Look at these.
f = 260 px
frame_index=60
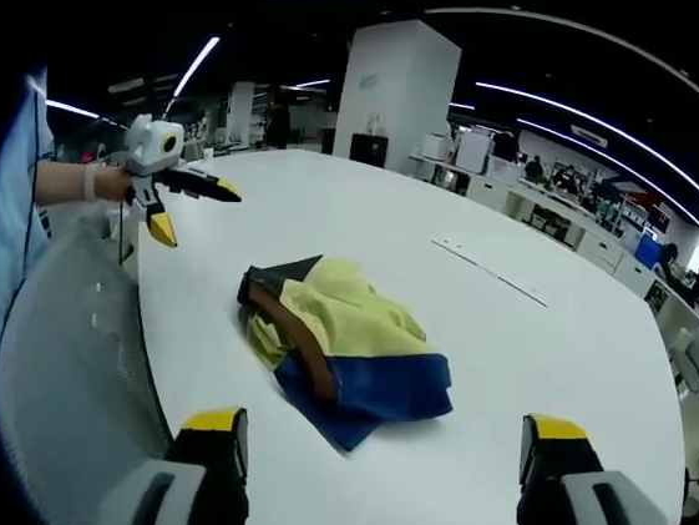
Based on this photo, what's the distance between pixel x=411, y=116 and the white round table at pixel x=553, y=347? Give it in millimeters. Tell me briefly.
Around 2898 millimeters.
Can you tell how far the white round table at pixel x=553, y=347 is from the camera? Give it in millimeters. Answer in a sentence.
It's 295 millimeters away.
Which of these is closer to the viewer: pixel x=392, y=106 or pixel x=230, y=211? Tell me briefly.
Pixel x=230, y=211, by the look of it.
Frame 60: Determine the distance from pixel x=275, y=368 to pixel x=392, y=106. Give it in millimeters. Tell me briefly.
2869 millimeters
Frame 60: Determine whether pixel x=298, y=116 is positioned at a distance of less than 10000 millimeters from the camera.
yes
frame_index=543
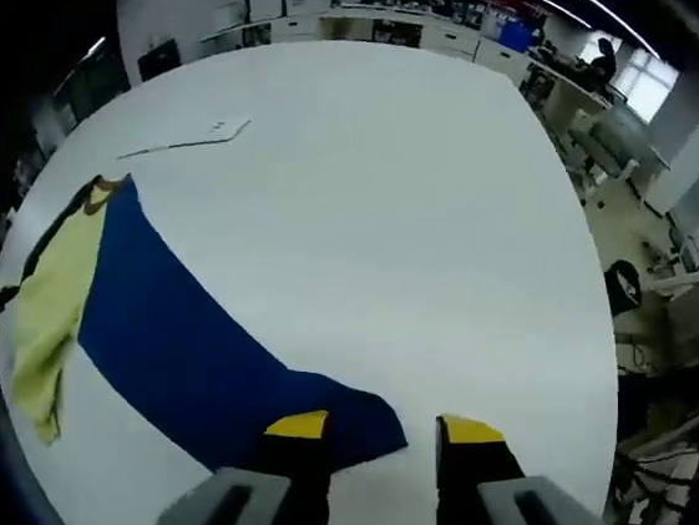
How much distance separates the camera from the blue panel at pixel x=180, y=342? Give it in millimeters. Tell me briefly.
146 millimeters, roughly.
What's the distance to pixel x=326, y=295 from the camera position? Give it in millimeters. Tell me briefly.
Approximately 164 millimeters.
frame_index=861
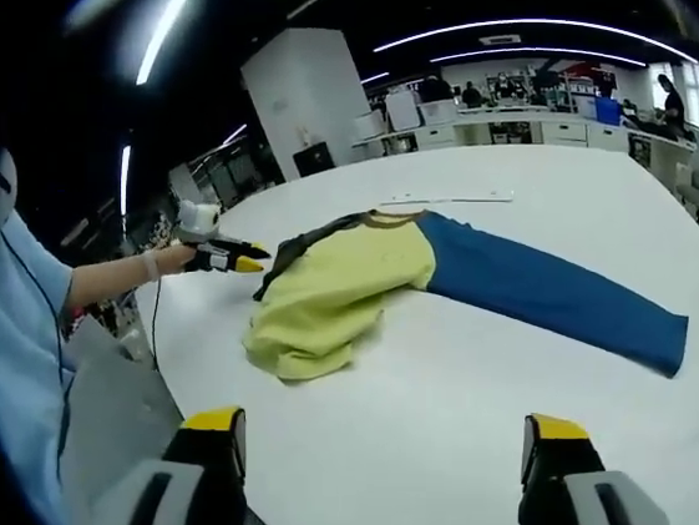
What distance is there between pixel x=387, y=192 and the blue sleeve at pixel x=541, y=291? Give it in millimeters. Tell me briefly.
Estimated: 515 millimeters.
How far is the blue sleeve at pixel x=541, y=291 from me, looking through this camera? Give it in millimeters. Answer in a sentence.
It's roughly 220 millimeters from the lens.
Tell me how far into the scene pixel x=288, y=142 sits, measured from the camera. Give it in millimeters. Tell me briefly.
Roughly 2882 millimeters from the viewpoint.
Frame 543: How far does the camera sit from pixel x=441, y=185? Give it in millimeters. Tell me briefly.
Around 219 millimeters.
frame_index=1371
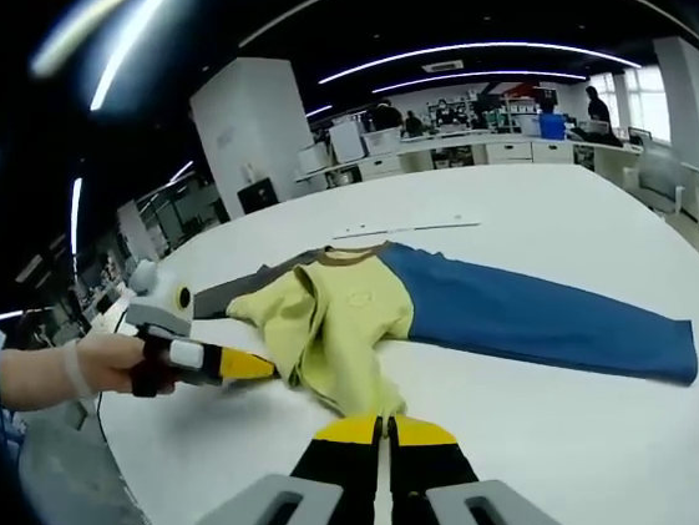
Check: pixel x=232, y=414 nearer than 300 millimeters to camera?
yes
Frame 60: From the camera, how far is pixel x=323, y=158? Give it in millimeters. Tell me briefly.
Around 1476 millimeters.
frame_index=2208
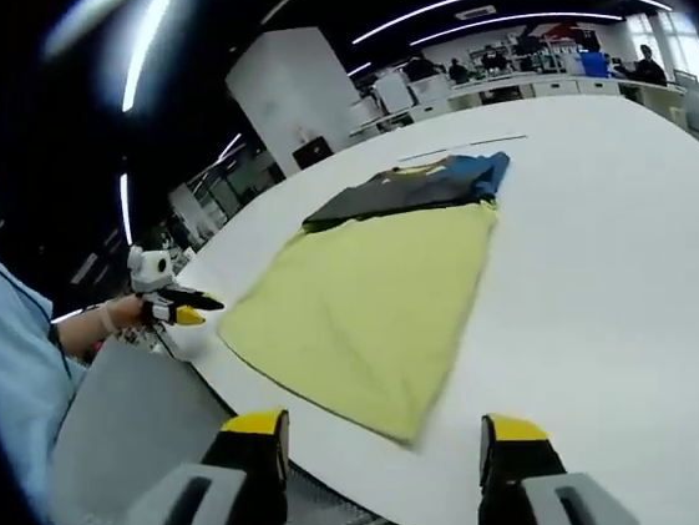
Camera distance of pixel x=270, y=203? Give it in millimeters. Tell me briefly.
Looks like 1088 millimeters.
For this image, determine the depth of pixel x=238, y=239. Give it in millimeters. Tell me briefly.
Depth: 856 millimeters.
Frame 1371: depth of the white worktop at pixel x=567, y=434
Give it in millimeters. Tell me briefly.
97 millimeters.
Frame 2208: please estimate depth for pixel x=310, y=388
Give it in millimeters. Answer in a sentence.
I'd say 182 millimeters.
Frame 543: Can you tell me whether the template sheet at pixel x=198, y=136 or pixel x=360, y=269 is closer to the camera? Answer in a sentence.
It's pixel x=360, y=269.
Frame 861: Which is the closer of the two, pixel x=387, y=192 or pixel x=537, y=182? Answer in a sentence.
The nearer one is pixel x=537, y=182.
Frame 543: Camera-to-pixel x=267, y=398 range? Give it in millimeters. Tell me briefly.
Somewhere near 130 millimeters.
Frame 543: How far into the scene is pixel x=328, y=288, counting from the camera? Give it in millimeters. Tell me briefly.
Close to 166 millimeters.
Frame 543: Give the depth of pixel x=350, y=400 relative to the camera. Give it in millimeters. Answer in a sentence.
The camera is 126 millimeters from pixel x=350, y=400.
